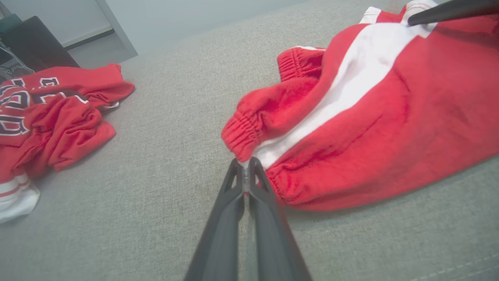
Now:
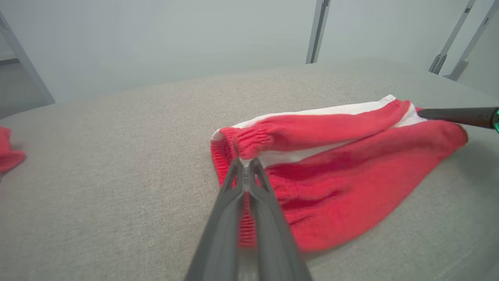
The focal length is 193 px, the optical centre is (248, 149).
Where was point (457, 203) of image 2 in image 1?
out of view
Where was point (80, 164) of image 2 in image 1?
[181, 89]
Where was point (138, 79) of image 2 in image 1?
[208, 29]
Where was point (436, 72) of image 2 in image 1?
out of view
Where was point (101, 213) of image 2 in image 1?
[207, 123]
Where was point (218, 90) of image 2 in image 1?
[299, 15]
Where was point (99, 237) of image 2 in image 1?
[208, 141]
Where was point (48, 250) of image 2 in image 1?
[168, 151]
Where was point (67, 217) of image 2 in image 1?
[179, 127]
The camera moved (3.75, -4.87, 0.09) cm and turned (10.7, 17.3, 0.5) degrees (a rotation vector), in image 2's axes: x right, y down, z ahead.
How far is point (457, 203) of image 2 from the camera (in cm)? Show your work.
Match in image 1: out of view, so can't triangulate
Depth ≈ 19.4 cm
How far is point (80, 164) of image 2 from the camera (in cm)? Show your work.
Match in image 1: (181, 89)
Lens distortion: too large to triangulate
Depth ≈ 21.0 cm
